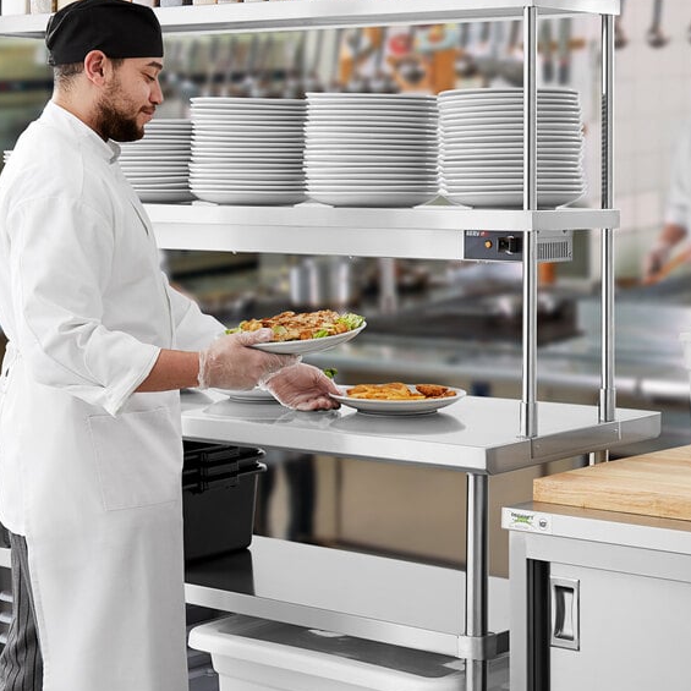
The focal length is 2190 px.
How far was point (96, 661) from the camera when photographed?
403 centimetres

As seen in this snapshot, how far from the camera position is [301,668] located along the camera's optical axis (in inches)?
172

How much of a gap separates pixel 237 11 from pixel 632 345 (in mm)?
3806

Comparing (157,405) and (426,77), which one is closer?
(157,405)

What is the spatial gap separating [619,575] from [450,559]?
517 cm

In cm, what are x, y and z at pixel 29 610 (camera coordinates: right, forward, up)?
(-60, 419, -51)

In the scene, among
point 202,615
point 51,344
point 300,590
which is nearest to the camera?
point 51,344

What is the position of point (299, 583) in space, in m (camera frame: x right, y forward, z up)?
(-0.10, 4.78, -0.52)

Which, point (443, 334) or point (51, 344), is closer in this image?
point (51, 344)

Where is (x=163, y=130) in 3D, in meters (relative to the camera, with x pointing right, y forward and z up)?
(-0.41, 4.90, 0.48)

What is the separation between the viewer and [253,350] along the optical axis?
392 cm

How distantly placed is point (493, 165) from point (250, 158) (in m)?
0.68

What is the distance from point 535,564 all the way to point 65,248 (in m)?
0.99

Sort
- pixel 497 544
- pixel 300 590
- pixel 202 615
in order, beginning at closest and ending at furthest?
pixel 300 590 → pixel 202 615 → pixel 497 544

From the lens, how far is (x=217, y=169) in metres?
4.65

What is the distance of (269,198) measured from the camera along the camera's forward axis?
464 centimetres

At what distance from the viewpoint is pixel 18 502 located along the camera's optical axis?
4.03 m

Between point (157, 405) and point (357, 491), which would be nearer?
point (157, 405)

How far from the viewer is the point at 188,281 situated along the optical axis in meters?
9.58

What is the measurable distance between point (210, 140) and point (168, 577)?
1.02 m

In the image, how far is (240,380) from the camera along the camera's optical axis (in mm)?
3892

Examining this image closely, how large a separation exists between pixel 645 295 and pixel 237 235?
11.8ft

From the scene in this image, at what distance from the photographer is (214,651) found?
460 centimetres
